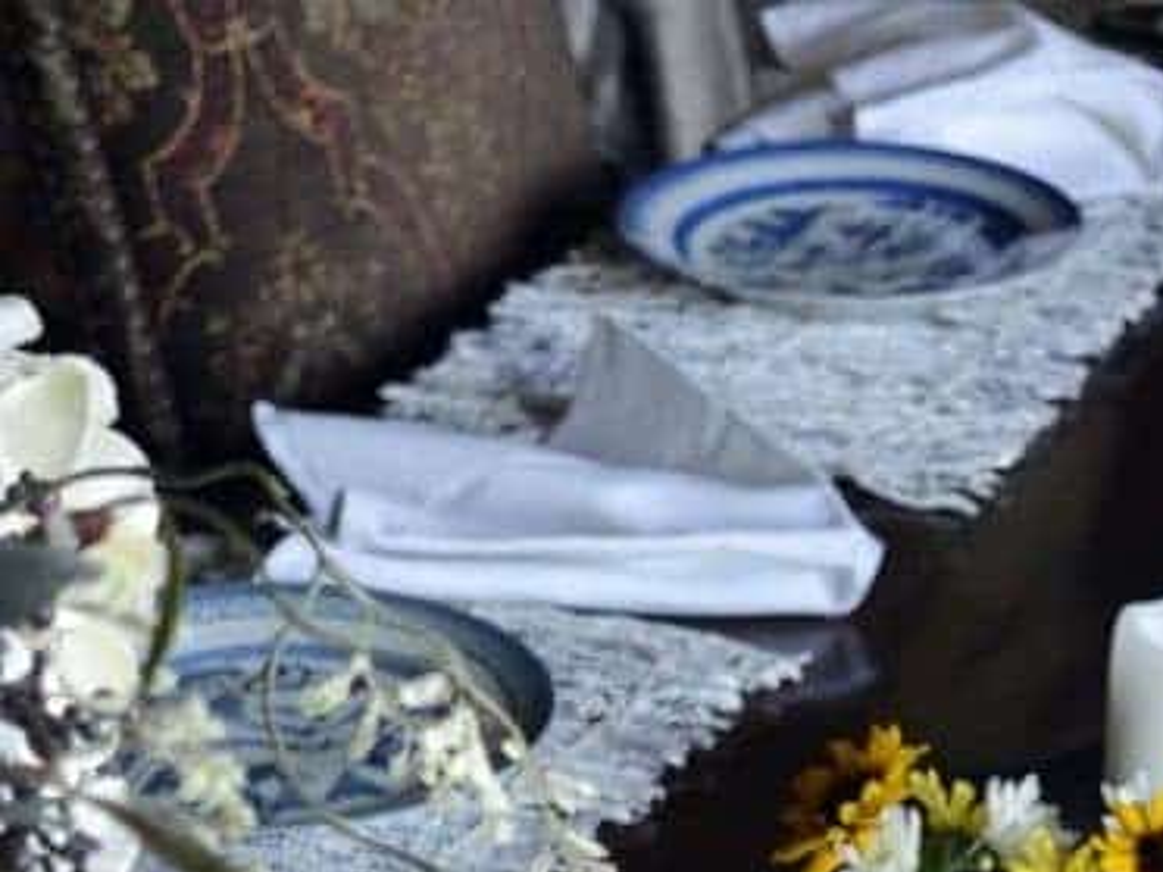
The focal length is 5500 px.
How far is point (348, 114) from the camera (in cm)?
264.6
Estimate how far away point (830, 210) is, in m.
2.79
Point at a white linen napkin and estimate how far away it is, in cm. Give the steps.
Location: (579, 504)
Endpoints: (279, 467), (880, 542)
Apparent size = √((880 − 279)² + (542 − 467)²) = 606 px
Real size ≈ 26.4 cm
Distance = focal length × real size / apparent size = 5500 × 26.4 / 606 = 239.6 cm
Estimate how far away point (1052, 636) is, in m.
2.34
